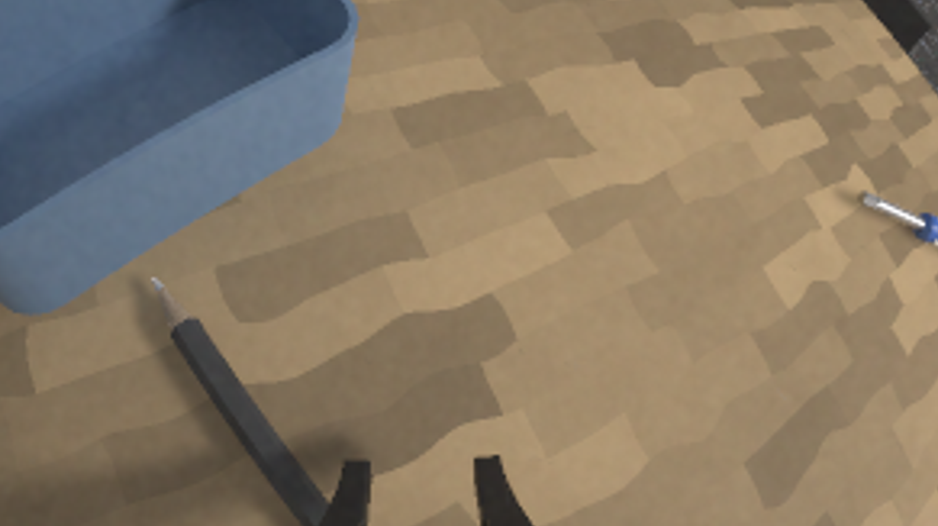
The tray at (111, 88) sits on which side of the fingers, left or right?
The tray at (111, 88)? left.
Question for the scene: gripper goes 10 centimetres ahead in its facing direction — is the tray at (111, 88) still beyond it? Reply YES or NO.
NO.
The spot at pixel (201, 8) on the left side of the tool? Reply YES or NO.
YES.
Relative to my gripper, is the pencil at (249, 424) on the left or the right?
Left, judging by the image.
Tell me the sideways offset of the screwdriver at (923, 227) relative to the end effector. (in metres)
Roughly 0.252 metres to the right.
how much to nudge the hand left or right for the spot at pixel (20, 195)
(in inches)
Roughly 4.8 inches to the left for the spot at pixel (20, 195).
